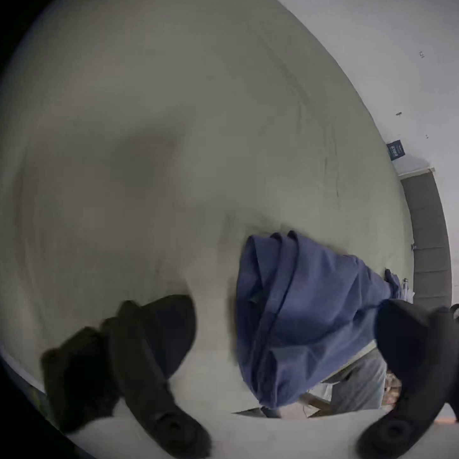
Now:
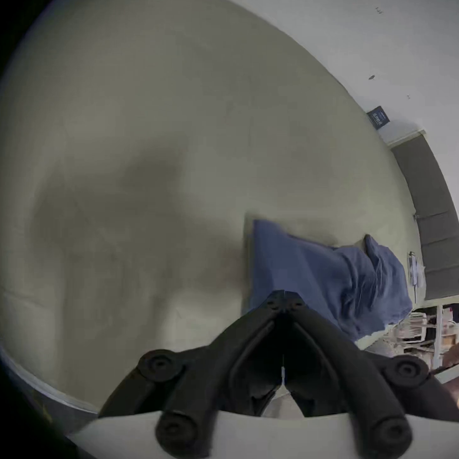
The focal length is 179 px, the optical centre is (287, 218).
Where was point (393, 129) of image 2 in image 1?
[406, 162]
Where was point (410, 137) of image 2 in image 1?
[420, 172]
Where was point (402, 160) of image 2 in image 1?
[409, 192]
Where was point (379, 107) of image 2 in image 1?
[398, 141]
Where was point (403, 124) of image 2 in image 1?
[416, 159]
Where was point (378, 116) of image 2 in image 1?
[395, 149]
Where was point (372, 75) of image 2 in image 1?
[399, 112]
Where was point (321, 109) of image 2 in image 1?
[365, 150]
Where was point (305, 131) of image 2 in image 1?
[360, 177]
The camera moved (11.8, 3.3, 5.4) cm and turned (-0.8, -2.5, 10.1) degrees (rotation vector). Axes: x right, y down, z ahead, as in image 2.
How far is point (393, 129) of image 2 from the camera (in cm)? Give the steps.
Match in image 1: (406, 162)
Lens distortion: too large to triangulate
Depth by eye ≈ 111.4 cm
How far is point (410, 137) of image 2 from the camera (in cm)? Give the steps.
Match in image 1: (420, 172)
Lens distortion: too large to triangulate
Depth by eye ≈ 107.6 cm
